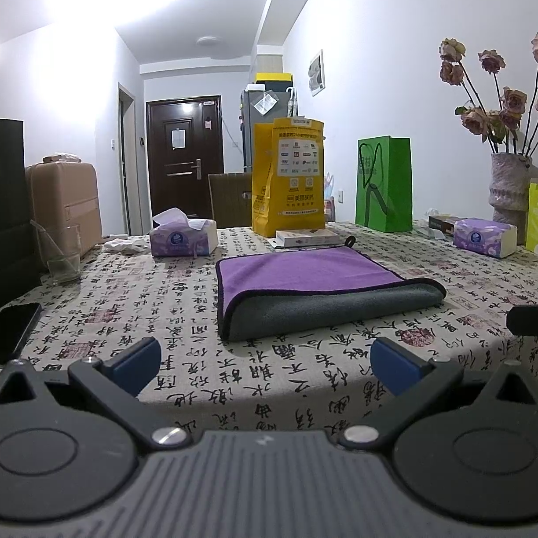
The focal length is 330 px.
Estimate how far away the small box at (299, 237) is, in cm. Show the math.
Physical size ≈ 15.3 cm
Edges: (275, 239), (340, 236)
Size in the image = √((340 − 275)² + (239 − 236)²) = 65 px
Distance from the camera = focal length × physical size ÷ size in the image = 330 × 15.3 ÷ 65 = 77.7 cm
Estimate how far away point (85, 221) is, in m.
0.722
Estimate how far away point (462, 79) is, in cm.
64.7
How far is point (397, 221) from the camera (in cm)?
86.9
